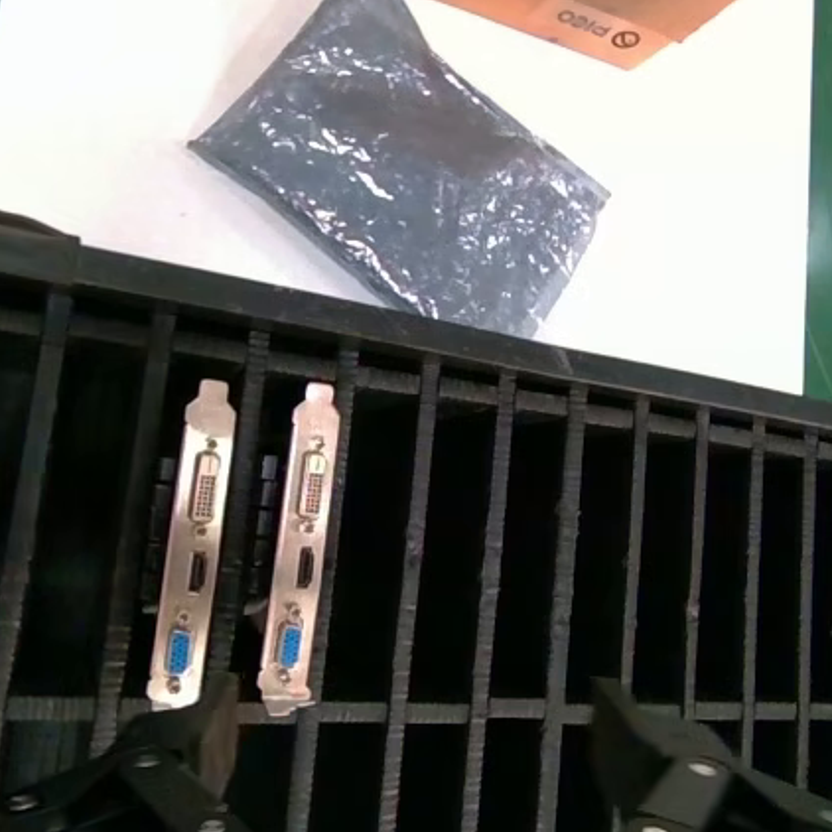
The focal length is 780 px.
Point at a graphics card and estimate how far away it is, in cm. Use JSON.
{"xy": [294, 553], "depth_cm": 29.8}
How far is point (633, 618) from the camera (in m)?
0.372
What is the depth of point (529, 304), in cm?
49.6
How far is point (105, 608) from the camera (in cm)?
29.4
